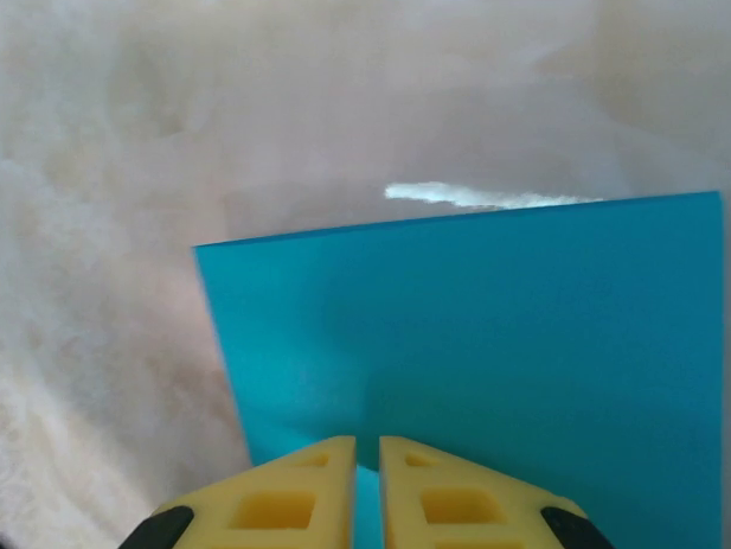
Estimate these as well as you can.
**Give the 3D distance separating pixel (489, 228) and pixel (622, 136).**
about 2.2 centimeters

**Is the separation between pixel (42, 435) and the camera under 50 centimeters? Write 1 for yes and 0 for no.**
1

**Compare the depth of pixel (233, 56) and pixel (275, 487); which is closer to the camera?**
pixel (275, 487)

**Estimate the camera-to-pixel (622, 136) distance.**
about 6.5 centimeters

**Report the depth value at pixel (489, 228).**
about 7.0 centimeters

